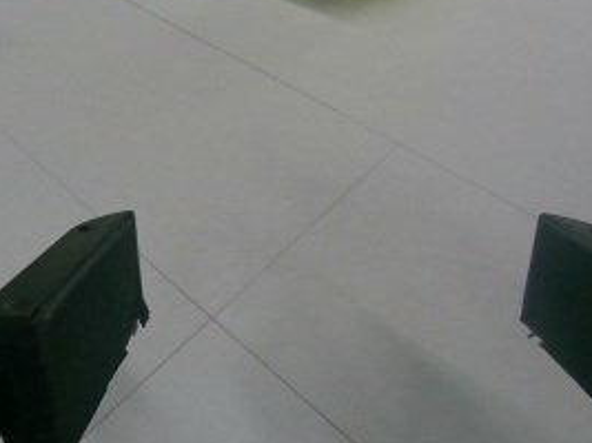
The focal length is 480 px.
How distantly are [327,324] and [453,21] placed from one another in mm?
172

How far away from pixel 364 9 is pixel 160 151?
0.130 meters

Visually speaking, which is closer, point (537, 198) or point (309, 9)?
point (537, 198)

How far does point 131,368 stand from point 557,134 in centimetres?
16.7

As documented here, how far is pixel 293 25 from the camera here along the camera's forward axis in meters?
0.227

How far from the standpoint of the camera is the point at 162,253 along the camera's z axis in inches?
5.79

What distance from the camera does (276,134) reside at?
18.0cm

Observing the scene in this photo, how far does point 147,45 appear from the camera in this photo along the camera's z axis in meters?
0.217

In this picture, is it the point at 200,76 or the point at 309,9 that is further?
the point at 309,9

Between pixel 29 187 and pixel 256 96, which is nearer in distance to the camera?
pixel 29 187

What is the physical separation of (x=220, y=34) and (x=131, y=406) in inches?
6.66

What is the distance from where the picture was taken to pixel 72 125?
0.183m

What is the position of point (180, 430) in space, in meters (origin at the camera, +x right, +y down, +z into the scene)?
(-0.028, 0.050, 0.115)

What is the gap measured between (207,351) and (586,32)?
224 millimetres

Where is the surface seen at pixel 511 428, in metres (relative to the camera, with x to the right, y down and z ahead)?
(0.052, 0.050, 0.117)

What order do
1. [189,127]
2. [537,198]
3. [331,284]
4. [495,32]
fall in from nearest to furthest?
[331,284]
[537,198]
[189,127]
[495,32]

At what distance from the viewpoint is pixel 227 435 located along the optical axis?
11.5 cm

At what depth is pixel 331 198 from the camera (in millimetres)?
161

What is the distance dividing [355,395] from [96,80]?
0.536ft

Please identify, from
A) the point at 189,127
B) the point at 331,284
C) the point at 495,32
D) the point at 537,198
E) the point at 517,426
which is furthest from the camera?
the point at 495,32

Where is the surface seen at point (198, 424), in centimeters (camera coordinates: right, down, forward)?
(-2.4, 4.9, 11.7)

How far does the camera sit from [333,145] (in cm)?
17.7

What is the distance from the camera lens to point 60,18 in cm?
23.1
